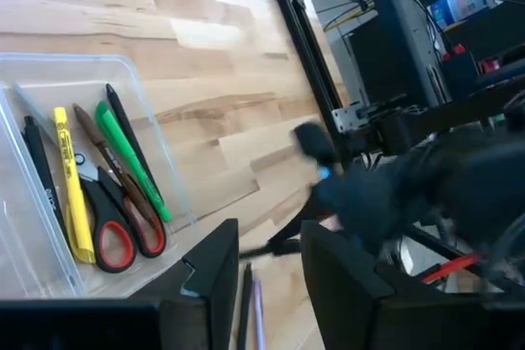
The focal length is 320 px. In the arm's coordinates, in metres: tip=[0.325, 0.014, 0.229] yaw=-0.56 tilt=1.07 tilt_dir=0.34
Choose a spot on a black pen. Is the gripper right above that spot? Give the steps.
Black pen: pixel (113, 96)
Where the gripper would land: (41, 278)
Offset right in the picture ~ 0.023 m
Offset up in the picture ~ 0.184 m
Picture right, in the arm's axes = (cos(yaw), sin(yaw)) = (cos(-0.56), sin(-0.56)) = (0.847, -0.531)
Picture up, in the arm's axes = (-sin(yaw), cos(yaw)) = (0.531, 0.847)
Move = offset right * picture right + offset up * picture up = 0.023 * (0.847, -0.531) + 0.184 * (0.531, 0.847) = (0.117, 0.144) m
Goal = tip + move = (0.325, 0.014) + (0.117, 0.144) = (0.442, 0.158) m
Length of the move = sqrt(0.117**2 + 0.144**2) = 0.186 m
Lined up (within 0.02 m)? 0.186 >= 0.02, so no
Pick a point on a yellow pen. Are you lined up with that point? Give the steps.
Yellow pen: pixel (74, 189)
Where the gripper would land: (41, 278)
Offset right in the picture ~ 0.005 m
Offset up in the picture ~ 0.074 m
Picture right, in the arm's axes = (cos(yaw), sin(yaw)) = (cos(-0.56), sin(-0.56)) = (0.847, -0.531)
Picture up, in the arm's axes = (-sin(yaw), cos(yaw)) = (0.531, 0.847)
Move = offset right * picture right + offset up * picture up = 0.005 * (0.847, -0.531) + 0.074 * (0.531, 0.847) = (0.044, 0.060) m
Goal = tip + move = (0.325, 0.014) + (0.044, 0.060) = (0.369, 0.074) m
Length of the move = sqrt(0.044**2 + 0.060**2) = 0.074 m
Lined up (within 0.02 m)? 0.074 >= 0.02, so no
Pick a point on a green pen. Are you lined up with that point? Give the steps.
Green pen: pixel (106, 120)
Where the gripper would land: (41, 278)
Offset right in the picture ~ 0.019 m
Offset up in the picture ~ 0.151 m
Picture right, in the arm's axes = (cos(yaw), sin(yaw)) = (cos(-0.56), sin(-0.56)) = (0.847, -0.531)
Picture up, in the arm's axes = (-sin(yaw), cos(yaw)) = (0.531, 0.847)
Move = offset right * picture right + offset up * picture up = 0.019 * (0.847, -0.531) + 0.151 * (0.531, 0.847) = (0.096, 0.118) m
Goal = tip + move = (0.325, 0.014) + (0.096, 0.118) = (0.421, 0.132) m
Length of the move = sqrt(0.096**2 + 0.118**2) = 0.152 m
Lined up (within 0.02 m)? 0.152 >= 0.02, so no
